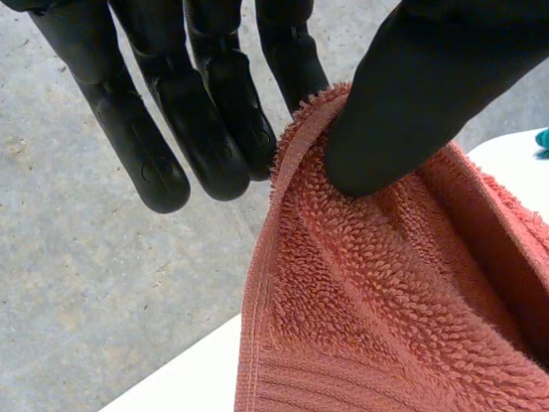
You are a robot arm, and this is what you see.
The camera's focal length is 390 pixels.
As far as I can tell, the surface at (225, 408) is 17.5 inches from the camera.
A string stretched from the surface at (360, 28) to the surface at (68, 293) would measure 29.1 inches.
Ranking the surface at (58, 346) and the surface at (540, 158) by depth, the farther comes out as the surface at (540, 158).
